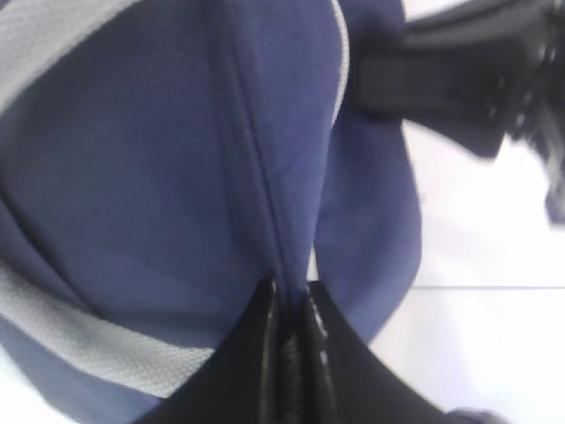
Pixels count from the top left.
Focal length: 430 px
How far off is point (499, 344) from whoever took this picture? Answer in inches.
~21.2 inches.
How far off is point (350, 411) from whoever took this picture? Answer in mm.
~63 millimetres.
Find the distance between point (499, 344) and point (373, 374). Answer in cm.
~55.0 centimetres.
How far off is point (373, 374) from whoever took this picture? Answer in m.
~0.074 metres.
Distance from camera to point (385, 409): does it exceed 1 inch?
Yes.
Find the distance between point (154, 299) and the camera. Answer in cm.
~14.3 centimetres.
